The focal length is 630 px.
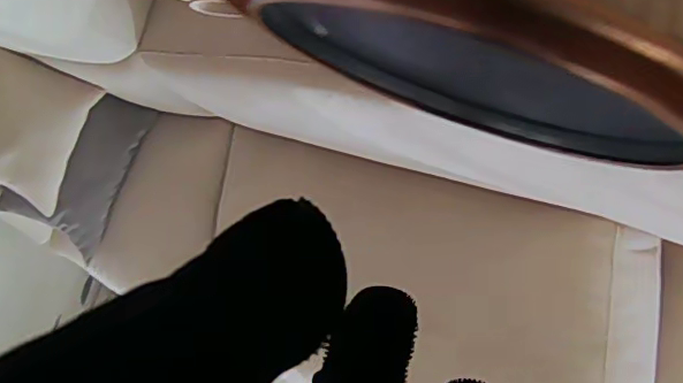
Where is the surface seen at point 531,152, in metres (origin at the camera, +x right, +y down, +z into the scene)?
(0.149, -0.029, 0.497)

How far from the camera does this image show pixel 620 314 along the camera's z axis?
0.457 metres

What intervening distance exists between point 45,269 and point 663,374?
2.358ft

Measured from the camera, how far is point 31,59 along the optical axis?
814 millimetres

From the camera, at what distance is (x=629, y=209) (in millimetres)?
462

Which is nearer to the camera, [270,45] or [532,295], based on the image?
[532,295]

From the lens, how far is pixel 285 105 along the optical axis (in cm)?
61.2

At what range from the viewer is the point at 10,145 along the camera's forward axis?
0.796m

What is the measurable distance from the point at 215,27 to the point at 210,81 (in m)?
0.062

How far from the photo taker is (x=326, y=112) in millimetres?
588

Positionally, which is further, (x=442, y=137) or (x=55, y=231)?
(x=55, y=231)

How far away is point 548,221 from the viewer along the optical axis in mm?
497

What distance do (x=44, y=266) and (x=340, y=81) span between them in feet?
1.610

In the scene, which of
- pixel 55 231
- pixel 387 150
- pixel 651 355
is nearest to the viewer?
pixel 651 355

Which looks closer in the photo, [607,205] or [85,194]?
[607,205]

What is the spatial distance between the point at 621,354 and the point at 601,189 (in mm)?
124

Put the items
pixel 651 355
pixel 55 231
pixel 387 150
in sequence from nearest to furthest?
pixel 651 355
pixel 387 150
pixel 55 231

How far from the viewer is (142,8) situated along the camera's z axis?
29.69 inches

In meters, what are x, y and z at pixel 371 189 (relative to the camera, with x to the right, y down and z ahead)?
(0.029, -0.001, 0.598)

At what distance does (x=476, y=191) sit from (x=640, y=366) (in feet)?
0.630

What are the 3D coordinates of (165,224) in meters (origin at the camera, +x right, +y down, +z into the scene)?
(-0.193, 0.038, 0.697)

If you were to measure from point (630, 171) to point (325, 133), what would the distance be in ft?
0.889

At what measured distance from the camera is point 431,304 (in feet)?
1.699
